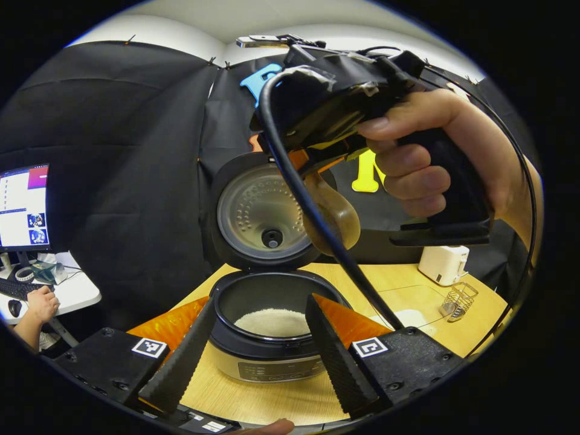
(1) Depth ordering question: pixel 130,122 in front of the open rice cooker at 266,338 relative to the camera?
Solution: No
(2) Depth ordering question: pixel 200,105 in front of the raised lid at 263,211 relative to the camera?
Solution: No
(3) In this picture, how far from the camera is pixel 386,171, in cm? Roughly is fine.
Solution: That's 12 cm.
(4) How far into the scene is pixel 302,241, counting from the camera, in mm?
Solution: Maybe 340 mm.
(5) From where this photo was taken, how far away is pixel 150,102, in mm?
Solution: About 529 mm from the camera.
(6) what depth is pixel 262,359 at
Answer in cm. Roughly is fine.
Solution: I'd estimate 13 cm.
